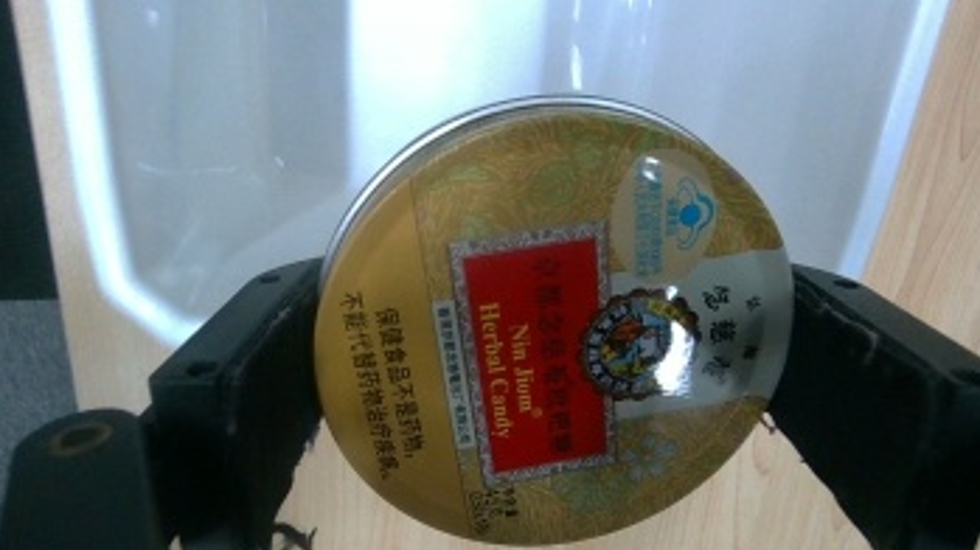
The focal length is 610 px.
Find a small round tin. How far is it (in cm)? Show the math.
Position in the image: (554, 318)
Edges: (318, 321), (790, 321)
Apparent size = 790 − 318 = 472 px
Real size ≈ 5.7 cm
Distance = focal length × real size / apparent size = 610 × 5.7 / 472 = 7.4 cm
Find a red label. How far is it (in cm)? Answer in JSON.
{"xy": [532, 282], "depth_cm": 7.0}
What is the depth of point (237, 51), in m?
0.223
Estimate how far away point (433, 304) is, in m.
0.070
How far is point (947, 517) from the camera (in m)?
0.067
